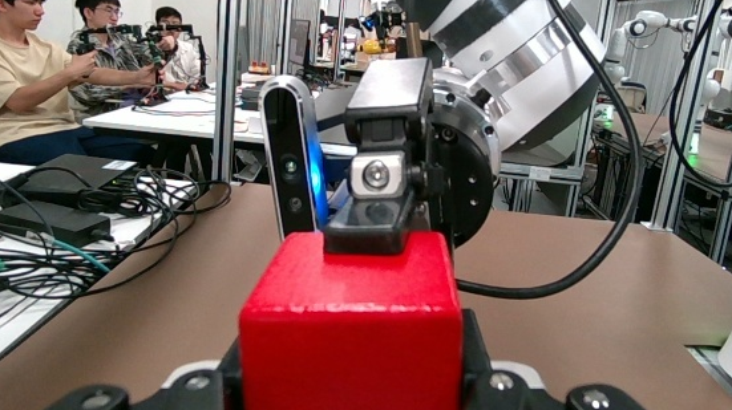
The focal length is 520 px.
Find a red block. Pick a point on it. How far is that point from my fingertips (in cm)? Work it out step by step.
Where the fingertips would meet: at (363, 334), depth ≈ 16.4 cm
Red block: at (352, 339), depth ≈ 10.9 cm
Ahead = object depth − fingertip depth = 10.9 − 16.4 = -5.5 cm
Right of the fingertips ≈ 0.1 cm
Down from the fingertips ≈ -2.0 cm
Distance = √(ahead² + right² + down²) = √((-5.5)² + 0.1² + (-2.0)²) = 5.9 cm
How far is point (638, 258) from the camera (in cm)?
119.5
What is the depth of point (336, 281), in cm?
12.0
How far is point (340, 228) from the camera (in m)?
0.13
